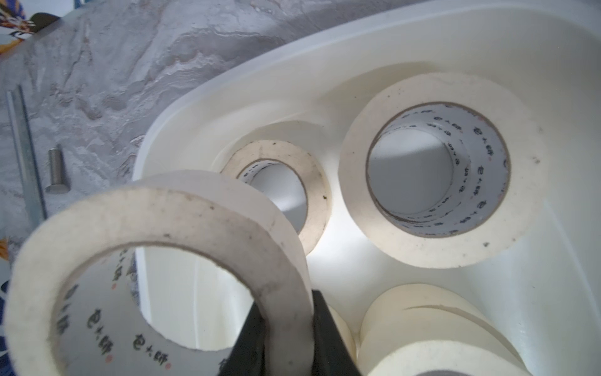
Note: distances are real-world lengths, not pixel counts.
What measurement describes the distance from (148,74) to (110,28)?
10.2 centimetres

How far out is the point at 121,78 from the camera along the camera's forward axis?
30.0cm

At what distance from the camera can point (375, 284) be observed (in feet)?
0.687

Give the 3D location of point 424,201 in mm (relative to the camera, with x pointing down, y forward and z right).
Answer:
(16, 201, 128)

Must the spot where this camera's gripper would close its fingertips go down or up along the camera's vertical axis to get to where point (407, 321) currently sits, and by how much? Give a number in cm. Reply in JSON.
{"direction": "down", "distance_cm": 4.5}

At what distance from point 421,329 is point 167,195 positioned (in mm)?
176

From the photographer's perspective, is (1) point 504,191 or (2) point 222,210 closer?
(2) point 222,210

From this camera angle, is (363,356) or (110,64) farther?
(110,64)

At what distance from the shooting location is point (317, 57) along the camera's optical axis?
16.3 centimetres

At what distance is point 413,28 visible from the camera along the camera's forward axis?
0.139 meters

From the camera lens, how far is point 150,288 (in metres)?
0.179

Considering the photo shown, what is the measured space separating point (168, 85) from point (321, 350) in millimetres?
323

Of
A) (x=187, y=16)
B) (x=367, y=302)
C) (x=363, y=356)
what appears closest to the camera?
(x=363, y=356)

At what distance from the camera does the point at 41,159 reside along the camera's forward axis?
335mm

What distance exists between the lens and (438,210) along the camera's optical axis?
0.183 metres

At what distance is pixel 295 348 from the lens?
0.072 metres

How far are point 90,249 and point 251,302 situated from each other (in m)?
0.207

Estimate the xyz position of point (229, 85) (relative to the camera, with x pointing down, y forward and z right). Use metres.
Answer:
(-0.076, 0.175, -0.051)

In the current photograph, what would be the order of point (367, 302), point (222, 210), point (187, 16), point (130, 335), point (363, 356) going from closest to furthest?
point (222, 210), point (130, 335), point (363, 356), point (367, 302), point (187, 16)

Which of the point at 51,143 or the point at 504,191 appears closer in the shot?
the point at 504,191

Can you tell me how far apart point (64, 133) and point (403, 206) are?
1.589ft

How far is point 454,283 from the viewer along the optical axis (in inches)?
7.57

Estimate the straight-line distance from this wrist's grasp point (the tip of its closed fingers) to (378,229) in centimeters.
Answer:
8.1

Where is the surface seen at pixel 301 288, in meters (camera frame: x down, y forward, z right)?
(0.032, 0.069, 0.003)

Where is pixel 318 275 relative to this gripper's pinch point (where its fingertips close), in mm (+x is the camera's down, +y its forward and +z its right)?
(40, 128, 28)

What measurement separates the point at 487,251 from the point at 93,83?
489mm

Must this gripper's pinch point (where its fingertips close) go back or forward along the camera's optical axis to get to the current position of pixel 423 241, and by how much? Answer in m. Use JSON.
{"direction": "forward", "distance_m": 0.043}
